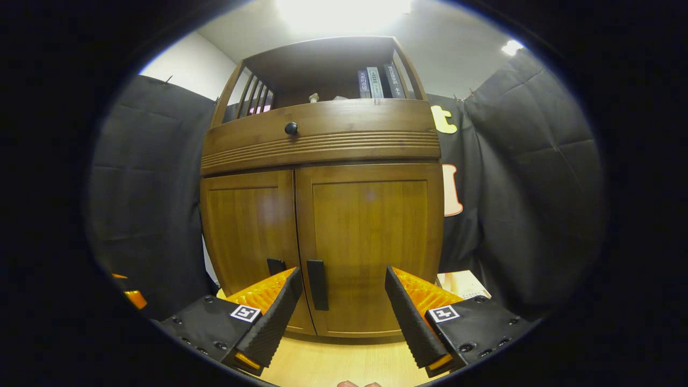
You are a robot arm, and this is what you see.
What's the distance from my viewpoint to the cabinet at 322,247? ~317 millimeters
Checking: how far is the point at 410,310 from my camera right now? ~73 millimeters
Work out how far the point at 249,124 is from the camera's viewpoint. ~329 millimeters
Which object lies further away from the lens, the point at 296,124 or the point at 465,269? the point at 465,269
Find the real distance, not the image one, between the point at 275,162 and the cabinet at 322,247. ~214 millimeters
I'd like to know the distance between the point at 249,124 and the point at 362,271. ~445 millimeters
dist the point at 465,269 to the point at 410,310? ~1118 millimeters
